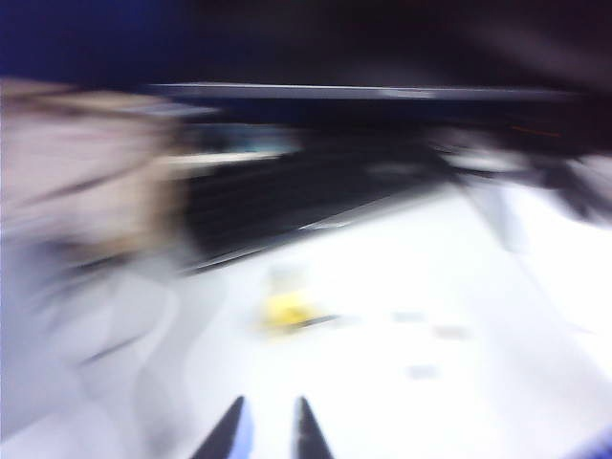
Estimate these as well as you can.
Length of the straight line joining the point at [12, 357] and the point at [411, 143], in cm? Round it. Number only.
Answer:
56
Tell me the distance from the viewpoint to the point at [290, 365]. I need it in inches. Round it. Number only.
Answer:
16
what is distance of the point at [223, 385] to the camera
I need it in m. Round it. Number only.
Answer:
0.38
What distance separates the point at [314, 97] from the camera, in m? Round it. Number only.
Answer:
0.54
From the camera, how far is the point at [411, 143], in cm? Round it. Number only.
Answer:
68
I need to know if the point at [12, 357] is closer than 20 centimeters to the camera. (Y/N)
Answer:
N
